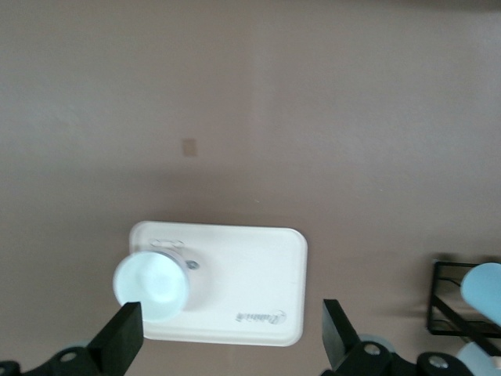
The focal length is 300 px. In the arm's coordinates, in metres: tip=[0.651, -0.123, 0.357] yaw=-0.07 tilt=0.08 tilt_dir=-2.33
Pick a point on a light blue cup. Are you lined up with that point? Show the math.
Light blue cup: at (481, 288)
Where the gripper would land: (257, 196)
Gap right in the picture ≈ 0.317 m
Gap up in the picture ≈ -0.120 m
Picture right, in the arm's axes = (cos(yaw), sin(yaw)) = (cos(-0.07), sin(-0.07)) = (0.998, -0.070)
Picture up, in the arm's axes = (-sin(yaw), cos(yaw)) = (0.070, 0.998)
Move = gap right × picture right + gap up × picture up = 0.317 × (0.998, -0.070) + (-0.120) × (0.070, 0.998) = (0.308, -0.142) m
New position = tip + move = (0.651, -0.123) + (0.308, -0.142) = (0.959, -0.265) m
Distance to move = √(0.308² + (-0.142)²) = 0.339 m
Lined up (within 0.02 m)? 0.339 ≥ 0.02, so no
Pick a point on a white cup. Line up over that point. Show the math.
White cup: at (153, 285)
Where the gripper would land: (257, 196)
Gap right in the picture ≈ -0.187 m
Gap up in the picture ≈ -0.152 m
Picture right, in the arm's axes = (cos(yaw), sin(yaw)) = (cos(-0.07), sin(-0.07)) = (0.998, -0.070)
Picture up, in the arm's axes = (-sin(yaw), cos(yaw)) = (0.070, 0.998)
Move = gap right × picture right + gap up × picture up = -0.187 × (0.998, -0.070) + (-0.152) × (0.070, 0.998) = (-0.197, -0.139) m
New position = tip + move = (0.651, -0.123) + (-0.197, -0.139) = (0.454, -0.262) m
Distance to move = √((-0.197)² + (-0.139)²) = 0.241 m
Lined up to begin with (within 0.02 m)? 0.241 ≥ 0.02, so no
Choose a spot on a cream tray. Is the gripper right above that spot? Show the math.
Cream tray: at (250, 273)
Where the gripper would land: (257, 196)
Gap right in the picture ≈ -0.014 m
Gap up in the picture ≈ -0.138 m
Picture right, in the arm's axes = (cos(yaw), sin(yaw)) = (cos(-0.07), sin(-0.07)) = (0.998, -0.070)
Picture up, in the arm's axes = (-sin(yaw), cos(yaw)) = (0.070, 0.998)
Move = gap right × picture right + gap up × picture up = -0.014 × (0.998, -0.070) + (-0.138) × (0.070, 0.998) = (-0.024, -0.137) m
New position = tip + move = (0.651, -0.123) + (-0.024, -0.137) = (0.627, -0.260) m
Distance to move = √((-0.024)² + (-0.137)²) = 0.139 m
Lined up (within 0.02 m)? 0.139 ≥ 0.02, so no
